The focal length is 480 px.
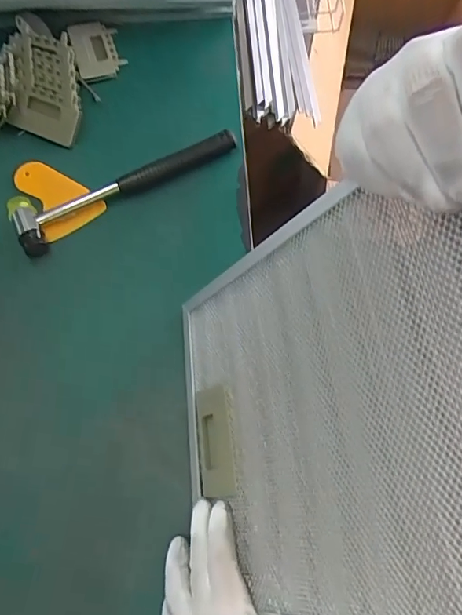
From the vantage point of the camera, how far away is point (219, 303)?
39.9 cm

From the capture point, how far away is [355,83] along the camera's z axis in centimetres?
126.5

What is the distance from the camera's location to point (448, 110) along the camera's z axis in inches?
7.70

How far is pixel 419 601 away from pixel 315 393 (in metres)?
0.12

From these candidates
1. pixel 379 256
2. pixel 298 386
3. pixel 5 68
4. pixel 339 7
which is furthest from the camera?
pixel 339 7

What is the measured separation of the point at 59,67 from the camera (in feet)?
1.72

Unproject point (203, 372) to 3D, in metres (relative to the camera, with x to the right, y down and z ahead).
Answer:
(-0.024, 0.056, 0.411)

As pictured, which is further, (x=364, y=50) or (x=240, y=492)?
(x=364, y=50)

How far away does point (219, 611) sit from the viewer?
1.044 feet

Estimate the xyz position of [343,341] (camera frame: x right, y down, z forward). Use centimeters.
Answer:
(6.8, 2.1, 28.7)

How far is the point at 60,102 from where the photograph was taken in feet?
1.69

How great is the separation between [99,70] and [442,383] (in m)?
0.51

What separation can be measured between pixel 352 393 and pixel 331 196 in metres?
0.12

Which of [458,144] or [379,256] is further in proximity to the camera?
[379,256]

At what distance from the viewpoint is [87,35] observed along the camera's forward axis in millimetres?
569

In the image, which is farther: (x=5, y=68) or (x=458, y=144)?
(x=5, y=68)

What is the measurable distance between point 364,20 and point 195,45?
693 millimetres

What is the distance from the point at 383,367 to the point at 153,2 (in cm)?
51.3

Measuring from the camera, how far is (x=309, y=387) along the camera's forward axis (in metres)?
0.31

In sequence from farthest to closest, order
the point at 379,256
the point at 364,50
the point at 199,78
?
the point at 364,50, the point at 199,78, the point at 379,256

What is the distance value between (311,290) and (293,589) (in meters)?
0.19

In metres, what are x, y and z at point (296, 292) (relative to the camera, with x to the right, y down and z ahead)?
(0.044, -0.010, 0.321)

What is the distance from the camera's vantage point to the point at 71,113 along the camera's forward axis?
0.51 metres
